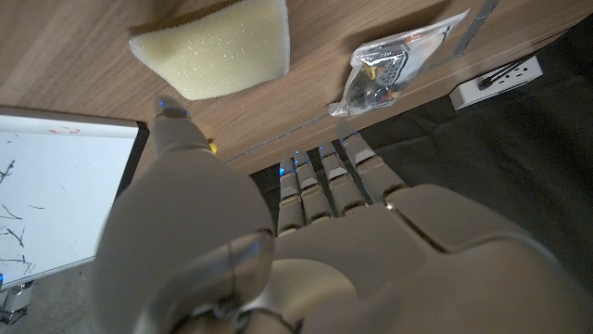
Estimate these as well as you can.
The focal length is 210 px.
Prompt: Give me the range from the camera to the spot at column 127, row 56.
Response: Close to 14.9 cm.

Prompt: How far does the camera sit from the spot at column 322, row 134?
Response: It's 55.4 cm away.

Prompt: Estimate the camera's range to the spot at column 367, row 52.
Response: Somewhere near 20.9 cm.

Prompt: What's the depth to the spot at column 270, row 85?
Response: The spot at column 270, row 85 sits about 24.4 cm away.

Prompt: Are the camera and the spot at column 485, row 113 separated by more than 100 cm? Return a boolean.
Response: False

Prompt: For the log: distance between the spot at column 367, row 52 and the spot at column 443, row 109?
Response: The distance is about 48.7 cm.

